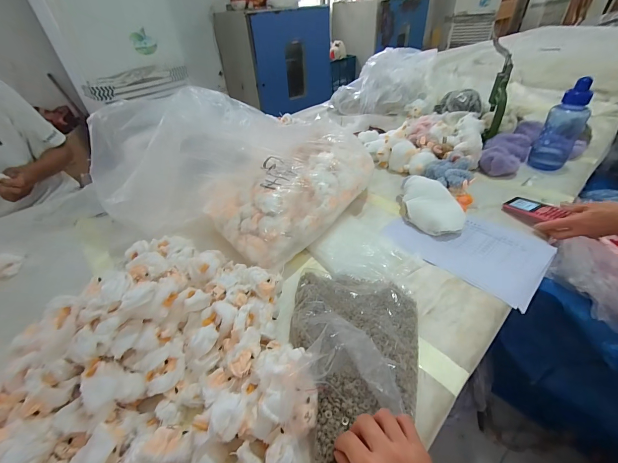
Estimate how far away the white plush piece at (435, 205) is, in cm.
69.7
